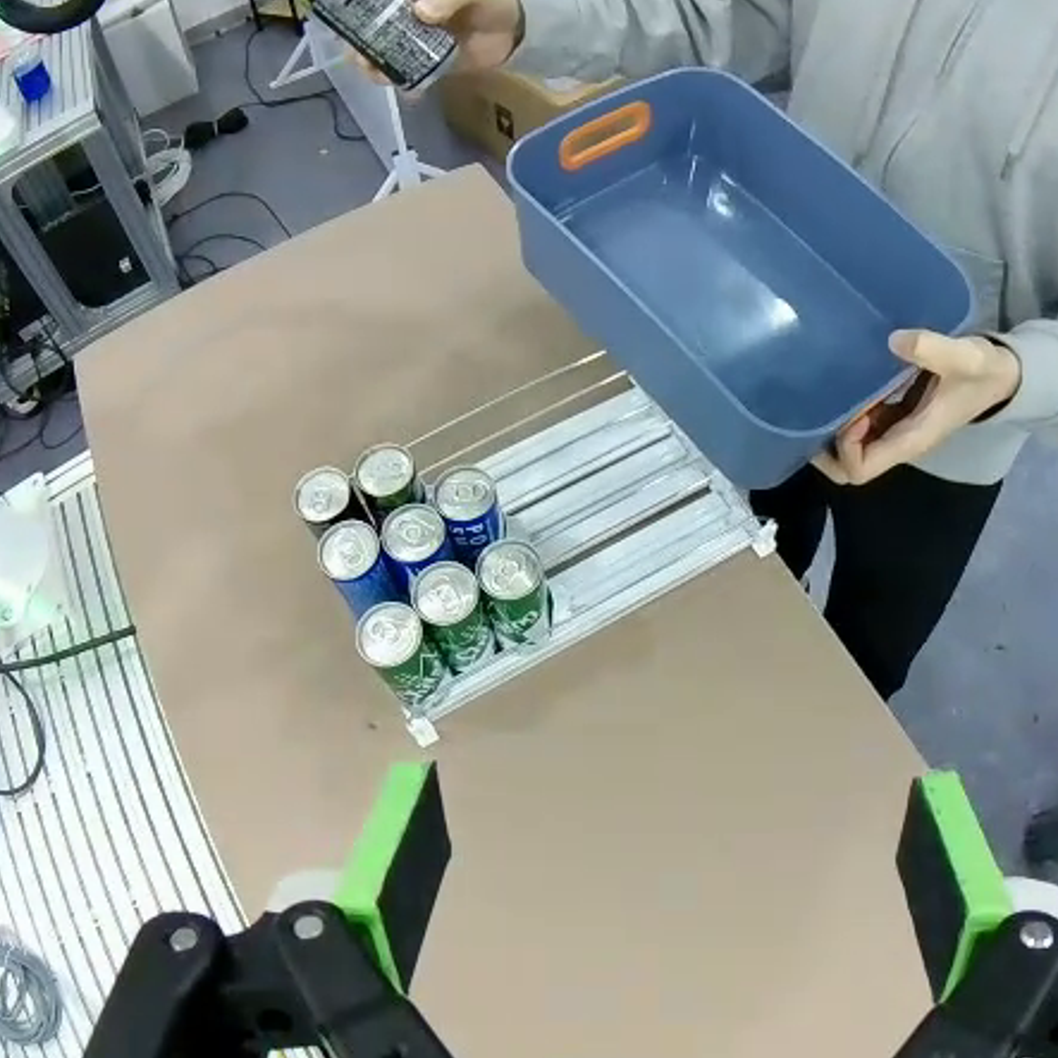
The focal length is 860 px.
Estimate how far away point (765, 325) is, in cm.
64.1
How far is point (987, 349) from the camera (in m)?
0.52
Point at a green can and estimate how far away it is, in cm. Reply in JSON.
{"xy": [445, 598], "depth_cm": 63.7}
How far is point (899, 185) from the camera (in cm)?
63.3
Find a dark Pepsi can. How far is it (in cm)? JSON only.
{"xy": [354, 564], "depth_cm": 64.4}
